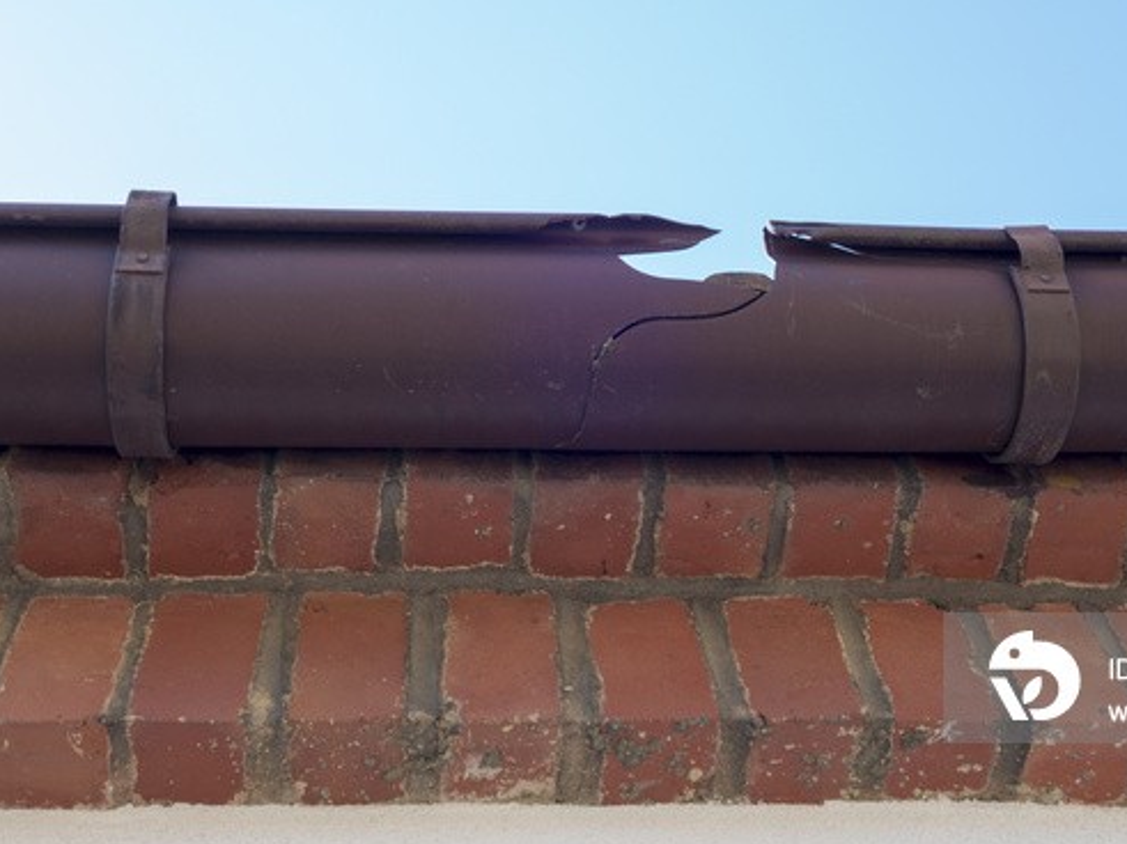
### how far away is the red brick near (350, 698) from the camera in this shot
(in cm)
Approximately 102.8 centimetres

### How wide is the weathered brick near (196, 698), for grasping purposes in cm?
Approximately 6.2 centimetres

### To grasp the metal gutter bracket near (138, 329), what opening width is needed in cm?
Approximately 3.0 centimetres

### Does the width of the red brick near (350, 698) exceed 2.7 centimetres? Return a boolean.
True

